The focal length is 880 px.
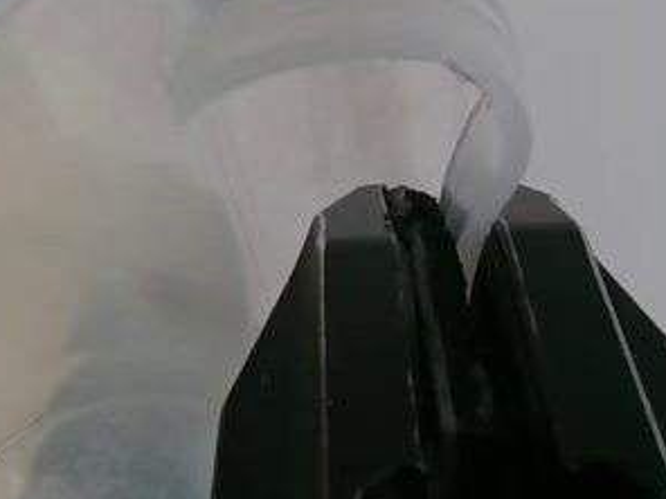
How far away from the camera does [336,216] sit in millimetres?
78

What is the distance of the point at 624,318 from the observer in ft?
0.226

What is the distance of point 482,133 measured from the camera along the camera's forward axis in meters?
0.068

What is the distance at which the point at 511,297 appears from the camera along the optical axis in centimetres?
6.9

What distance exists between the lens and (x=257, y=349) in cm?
6.8

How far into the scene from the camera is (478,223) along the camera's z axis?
7.4cm

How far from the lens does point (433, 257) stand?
0.250ft
